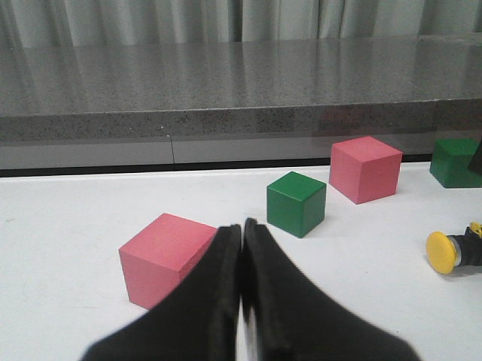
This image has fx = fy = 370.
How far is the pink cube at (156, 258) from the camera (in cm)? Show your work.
Real span ≈ 8.1 cm
Edge pixels: (126, 288), (194, 221)
Span in the image = √((194 - 126)² + (288 - 221)²) = 95 px
Depth = focal length × real span / span in the image = 370 × 8.1 / 95 = 31.5 cm
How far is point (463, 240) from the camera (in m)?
0.346
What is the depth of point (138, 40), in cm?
113.7
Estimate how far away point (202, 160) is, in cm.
56.7
